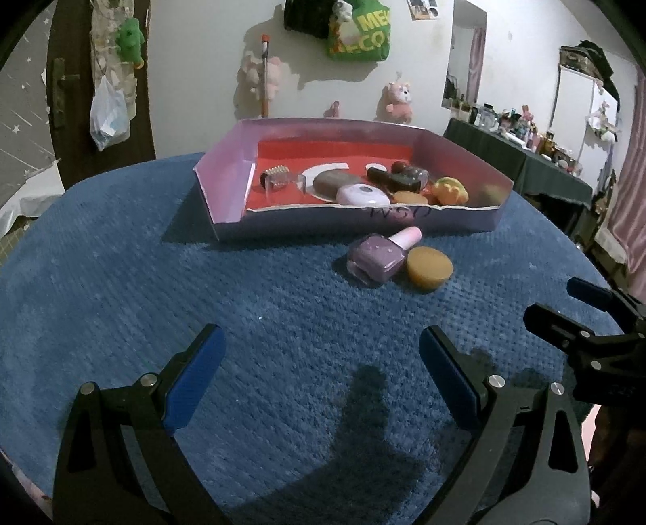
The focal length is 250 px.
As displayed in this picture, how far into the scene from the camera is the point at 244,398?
10.9 centimetres

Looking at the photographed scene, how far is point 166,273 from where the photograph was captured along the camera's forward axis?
171 mm

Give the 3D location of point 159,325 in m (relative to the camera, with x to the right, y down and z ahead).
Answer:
(-0.106, 0.045, 0.135)

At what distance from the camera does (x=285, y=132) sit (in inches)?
13.62

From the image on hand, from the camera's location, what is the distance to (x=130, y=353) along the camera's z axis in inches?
4.52

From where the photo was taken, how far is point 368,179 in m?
0.329

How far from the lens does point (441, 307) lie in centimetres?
16.4

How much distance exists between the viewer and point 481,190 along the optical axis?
269 millimetres

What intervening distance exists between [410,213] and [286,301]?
0.125 m

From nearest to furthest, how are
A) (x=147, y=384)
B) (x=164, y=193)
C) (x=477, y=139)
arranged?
(x=147, y=384)
(x=164, y=193)
(x=477, y=139)

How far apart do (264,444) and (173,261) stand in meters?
0.157

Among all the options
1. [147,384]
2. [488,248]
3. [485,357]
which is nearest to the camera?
[147,384]

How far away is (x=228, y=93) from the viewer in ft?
3.449

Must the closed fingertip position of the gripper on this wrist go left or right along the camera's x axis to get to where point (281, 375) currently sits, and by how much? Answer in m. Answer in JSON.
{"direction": "left", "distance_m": 0.021}

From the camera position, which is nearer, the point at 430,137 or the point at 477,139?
the point at 430,137

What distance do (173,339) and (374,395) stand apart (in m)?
0.123

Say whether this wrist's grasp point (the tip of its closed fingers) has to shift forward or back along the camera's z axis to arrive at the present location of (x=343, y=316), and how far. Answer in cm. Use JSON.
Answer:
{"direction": "forward", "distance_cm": 2.5}

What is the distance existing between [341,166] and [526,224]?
1.006 ft

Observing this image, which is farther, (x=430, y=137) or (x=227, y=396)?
(x=430, y=137)

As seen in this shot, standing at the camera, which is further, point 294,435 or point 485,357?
point 485,357

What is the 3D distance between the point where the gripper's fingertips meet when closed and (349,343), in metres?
0.025

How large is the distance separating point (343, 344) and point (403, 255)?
0.083 m

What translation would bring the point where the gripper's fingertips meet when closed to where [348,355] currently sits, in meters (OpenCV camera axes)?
(0.016, 0.021, 0.004)

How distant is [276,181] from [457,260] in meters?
0.211

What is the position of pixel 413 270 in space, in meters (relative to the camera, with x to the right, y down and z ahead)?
(0.067, 0.009, 0.172)

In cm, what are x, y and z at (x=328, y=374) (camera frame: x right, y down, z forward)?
(0.4, 6.3, 12.4)

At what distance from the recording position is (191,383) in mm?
74
